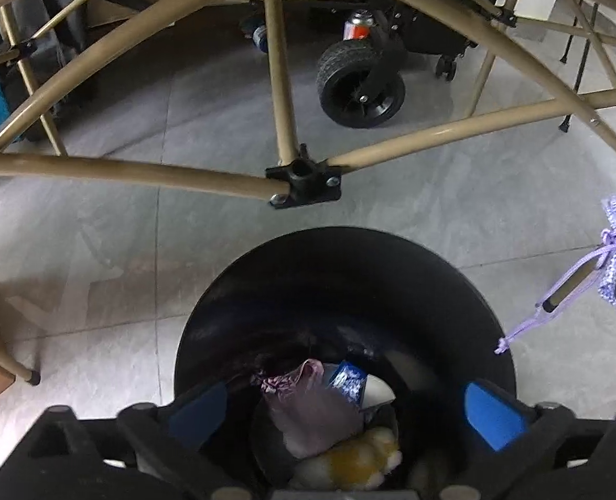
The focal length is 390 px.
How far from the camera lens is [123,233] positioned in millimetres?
622

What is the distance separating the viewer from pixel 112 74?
925mm

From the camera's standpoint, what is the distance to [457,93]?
2.933 ft

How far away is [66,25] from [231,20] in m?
0.675

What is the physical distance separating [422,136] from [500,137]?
0.695 m

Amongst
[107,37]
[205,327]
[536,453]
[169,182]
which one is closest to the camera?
[536,453]

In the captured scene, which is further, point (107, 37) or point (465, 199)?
point (465, 199)

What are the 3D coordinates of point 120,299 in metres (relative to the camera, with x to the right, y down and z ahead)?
(-0.291, 0.070, 0.552)

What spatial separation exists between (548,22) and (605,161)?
0.565 metres

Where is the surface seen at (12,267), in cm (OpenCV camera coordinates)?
(-55.4, 1.7, 57.8)

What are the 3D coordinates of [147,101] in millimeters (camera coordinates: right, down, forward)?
(-388, -359, 837)

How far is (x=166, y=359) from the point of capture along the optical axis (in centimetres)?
50.4

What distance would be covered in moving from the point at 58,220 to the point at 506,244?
829 millimetres

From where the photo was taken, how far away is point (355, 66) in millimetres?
661

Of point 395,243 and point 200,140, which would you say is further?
point 200,140

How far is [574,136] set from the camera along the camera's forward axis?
85.4 centimetres

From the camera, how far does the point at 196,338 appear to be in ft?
0.813

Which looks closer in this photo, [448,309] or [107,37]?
[107,37]

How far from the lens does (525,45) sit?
1179mm

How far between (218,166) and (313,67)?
0.409 meters

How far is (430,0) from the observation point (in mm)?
148

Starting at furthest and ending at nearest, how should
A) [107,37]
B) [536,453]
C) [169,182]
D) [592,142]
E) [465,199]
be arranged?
[592,142], [465,199], [169,182], [107,37], [536,453]

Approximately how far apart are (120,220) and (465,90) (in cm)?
86.6
